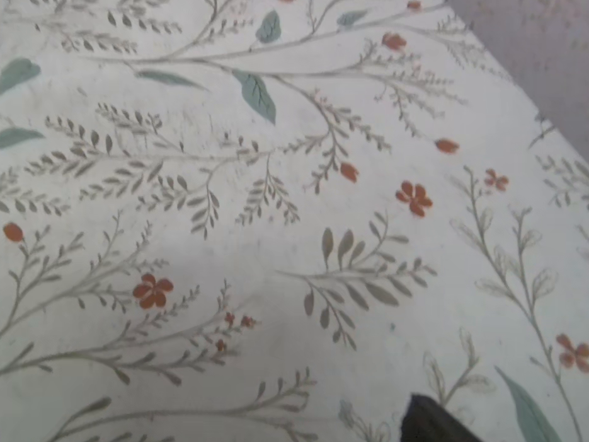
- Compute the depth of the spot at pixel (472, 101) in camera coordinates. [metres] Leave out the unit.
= 0.261
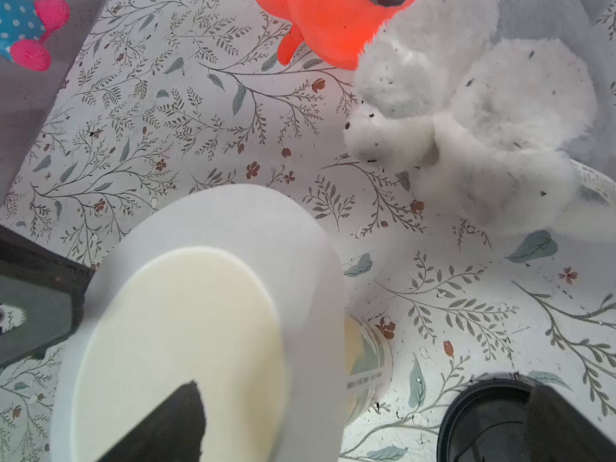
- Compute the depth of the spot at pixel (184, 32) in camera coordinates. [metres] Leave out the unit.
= 0.495
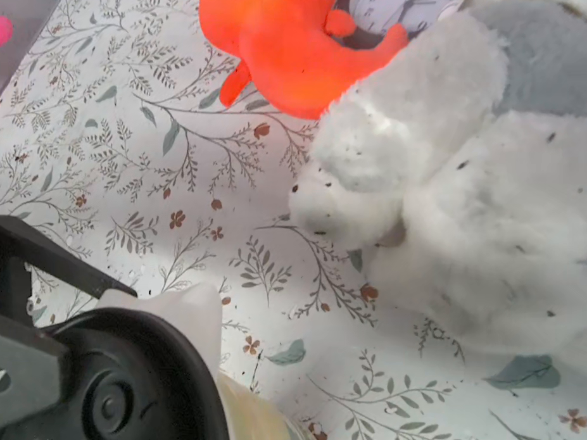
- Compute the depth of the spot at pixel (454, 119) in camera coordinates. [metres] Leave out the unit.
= 0.190
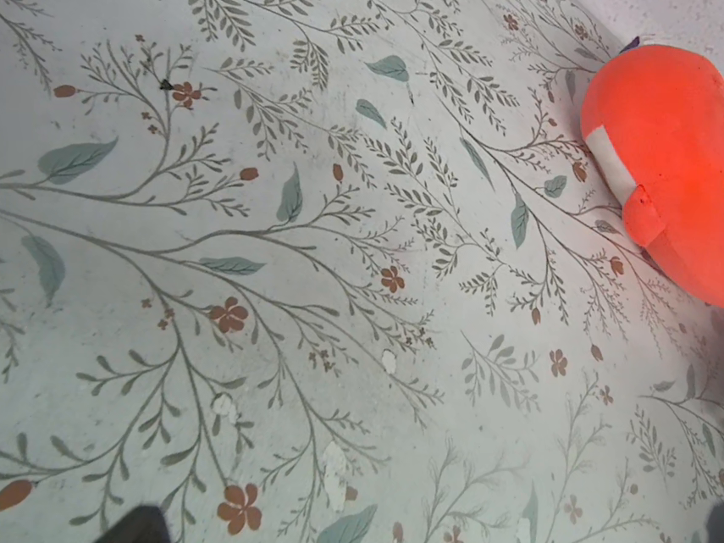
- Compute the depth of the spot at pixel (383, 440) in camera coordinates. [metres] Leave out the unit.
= 0.287
